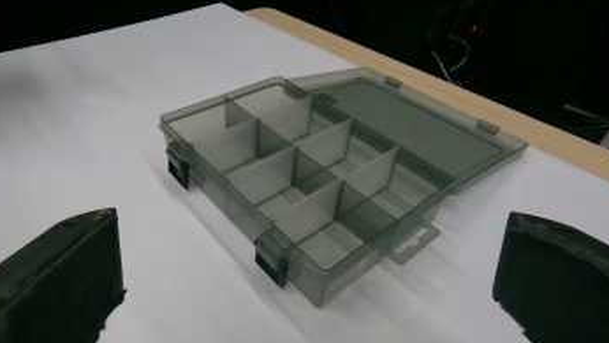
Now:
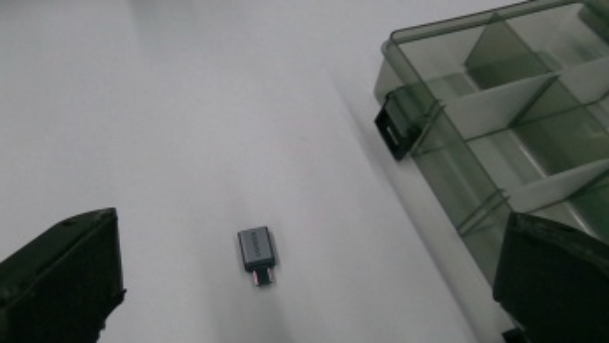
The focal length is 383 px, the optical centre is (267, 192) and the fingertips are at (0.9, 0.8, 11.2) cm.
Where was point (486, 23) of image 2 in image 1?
[223, 104]
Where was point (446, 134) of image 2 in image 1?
[209, 172]
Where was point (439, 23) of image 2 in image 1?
[190, 107]
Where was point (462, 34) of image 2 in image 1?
[209, 112]
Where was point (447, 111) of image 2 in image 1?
[209, 159]
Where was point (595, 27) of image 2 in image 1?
[295, 98]
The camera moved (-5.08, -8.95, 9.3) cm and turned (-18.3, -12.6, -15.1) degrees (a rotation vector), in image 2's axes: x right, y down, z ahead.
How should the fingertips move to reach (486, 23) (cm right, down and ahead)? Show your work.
Same point in image 1: (223, 104)
Lens distortion: small
Without the rotation = (223, 104) rotated by (18.3, 12.6, 15.1) degrees = (353, -39)
Parallax in x = 353 - 486 = -133 px
Pixels from centre = 353 - 267 = 86 px
Depth = (focal length × move right - pixels from centre × move ahead) / parallax = (383 × (-5.08) - 86 × 9.3) / (-133) = (-1945.64 - 799.8) / (-133) = -2745.44 / (-133) = 20.6 cm
Right of the camera ≈ 11.9 cm
Down from the camera ≈ -9.2 cm
Offset = (right, down, depth) - fingertips = (11.9, -9.2, 20.6) - (0.9, 0.8, 11.2) = (11.0, -10.0, 9.4) cm
Between the fingers? no
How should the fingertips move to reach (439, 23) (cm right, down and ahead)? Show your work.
Same point in image 1: (190, 107)
Lens distortion: small
Without the rotation = (190, 107) rotated by (18.3, 12.6, 15.1) degrees = (316, -42)
Parallax in x = 316 - 439 = -123 px
Pixels from centre = 316 - 267 = 49 px
Depth = (focal length × move right - pixels from centre × move ahead) / parallax = (383 × (-5.08) - 49 × 9.3) / (-123) = (-1945.64 - 455.7) / (-123) = -2401.34 / (-123) = 19.5 cm
Right of the camera = (x - centre x) × depth / focal length = (439 - 267) × 19.5 / 383 = 8.8 cm
Down from the camera = (y - centre y) × depth / focal length = (23 - 192) × 19.5 / 383 = -8.6 cm
Offset = (right, down, depth) - fingertips = (8.8, -8.6, 19.5) - (0.9, 0.8, 11.2) = (7.9, -9.4, 8.3) cm
Between the fingers? no
